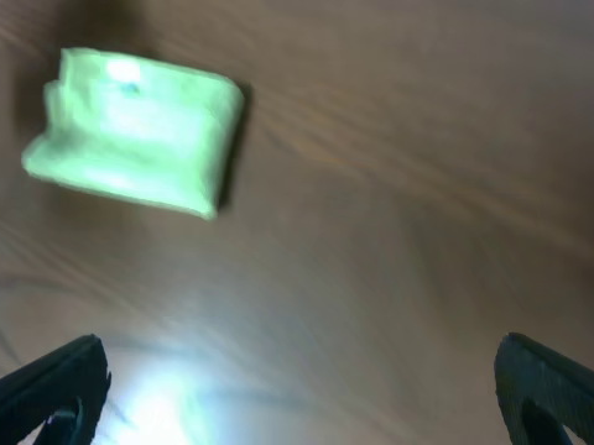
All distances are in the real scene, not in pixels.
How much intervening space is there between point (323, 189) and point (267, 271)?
0.081m

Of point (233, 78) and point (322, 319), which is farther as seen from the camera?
point (233, 78)

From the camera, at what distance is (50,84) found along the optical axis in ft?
1.289

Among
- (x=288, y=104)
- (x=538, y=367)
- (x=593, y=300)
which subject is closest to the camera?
(x=538, y=367)

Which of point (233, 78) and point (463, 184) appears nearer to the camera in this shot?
point (463, 184)

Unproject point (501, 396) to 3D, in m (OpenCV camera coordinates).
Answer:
(0.047, 0.040, 0.092)

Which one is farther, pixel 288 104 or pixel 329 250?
pixel 288 104

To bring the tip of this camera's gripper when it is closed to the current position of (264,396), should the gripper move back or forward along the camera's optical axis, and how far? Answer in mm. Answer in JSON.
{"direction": "forward", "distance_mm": 202}

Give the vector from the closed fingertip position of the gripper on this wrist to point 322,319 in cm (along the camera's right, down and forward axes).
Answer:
(2.0, 4.0, 21.3)

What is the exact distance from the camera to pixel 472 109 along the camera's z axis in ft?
1.119

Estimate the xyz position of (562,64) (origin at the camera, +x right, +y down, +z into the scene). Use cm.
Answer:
(22.9, -13.6, 34.4)

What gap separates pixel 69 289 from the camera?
33.5cm

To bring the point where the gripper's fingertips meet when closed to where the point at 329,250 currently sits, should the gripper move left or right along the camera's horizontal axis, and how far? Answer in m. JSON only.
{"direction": "right", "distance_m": 0.027}

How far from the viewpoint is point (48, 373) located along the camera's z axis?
7.8 centimetres

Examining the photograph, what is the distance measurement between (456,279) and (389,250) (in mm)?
54

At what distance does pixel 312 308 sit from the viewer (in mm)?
311

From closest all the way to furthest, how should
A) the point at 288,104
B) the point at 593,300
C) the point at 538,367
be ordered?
1. the point at 538,367
2. the point at 593,300
3. the point at 288,104

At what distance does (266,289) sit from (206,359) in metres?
0.070

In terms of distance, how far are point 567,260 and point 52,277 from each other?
0.414m

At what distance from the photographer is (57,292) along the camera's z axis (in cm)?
33.5

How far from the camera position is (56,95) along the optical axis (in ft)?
1.071

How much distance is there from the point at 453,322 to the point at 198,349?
19.5 cm

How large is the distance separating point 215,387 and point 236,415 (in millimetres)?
26

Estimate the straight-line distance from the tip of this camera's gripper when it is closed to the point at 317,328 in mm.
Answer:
217

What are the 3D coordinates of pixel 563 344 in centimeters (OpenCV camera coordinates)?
(19.1, 8.7, 28.6)

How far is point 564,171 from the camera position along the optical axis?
1.046 feet

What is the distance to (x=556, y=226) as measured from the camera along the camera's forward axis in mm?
308
